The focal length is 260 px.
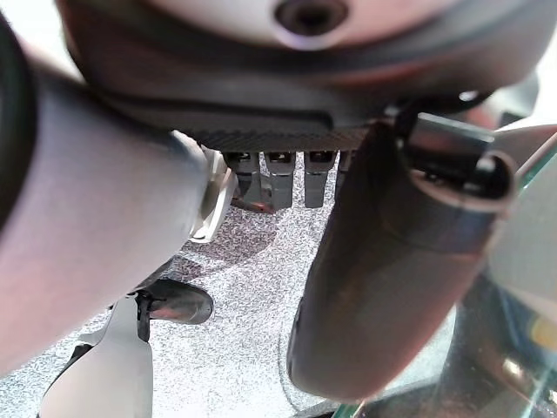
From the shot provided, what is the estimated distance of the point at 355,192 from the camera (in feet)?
0.210

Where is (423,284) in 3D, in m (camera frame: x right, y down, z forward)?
(0.030, 0.015, 0.060)

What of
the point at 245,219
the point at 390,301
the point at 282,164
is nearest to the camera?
the point at 390,301

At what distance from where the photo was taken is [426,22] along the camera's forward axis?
0.149ft

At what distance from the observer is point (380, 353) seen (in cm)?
7.8

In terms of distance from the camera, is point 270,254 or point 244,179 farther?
point 270,254

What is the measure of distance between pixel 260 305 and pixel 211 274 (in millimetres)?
126

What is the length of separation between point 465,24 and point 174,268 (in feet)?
1.838

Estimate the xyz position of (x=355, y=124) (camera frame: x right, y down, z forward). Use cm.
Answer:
(1.5, -2.3, 6.3)

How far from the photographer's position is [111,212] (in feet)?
0.228

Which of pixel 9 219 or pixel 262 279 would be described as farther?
pixel 262 279

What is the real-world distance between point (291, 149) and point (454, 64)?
0.151 ft

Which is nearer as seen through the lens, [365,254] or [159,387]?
[365,254]

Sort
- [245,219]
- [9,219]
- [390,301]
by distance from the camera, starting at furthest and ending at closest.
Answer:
[245,219], [390,301], [9,219]

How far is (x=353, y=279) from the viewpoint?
6.7cm

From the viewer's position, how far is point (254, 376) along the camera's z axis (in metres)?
0.612

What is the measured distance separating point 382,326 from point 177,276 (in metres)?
0.528

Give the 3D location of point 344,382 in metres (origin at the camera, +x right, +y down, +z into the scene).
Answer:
(0.020, 0.061, 0.099)

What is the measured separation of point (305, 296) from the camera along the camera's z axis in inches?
3.57

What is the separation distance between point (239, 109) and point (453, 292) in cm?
6.6

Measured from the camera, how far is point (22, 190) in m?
0.045

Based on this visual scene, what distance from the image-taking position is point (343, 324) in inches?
2.94

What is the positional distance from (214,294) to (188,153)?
49.2 centimetres
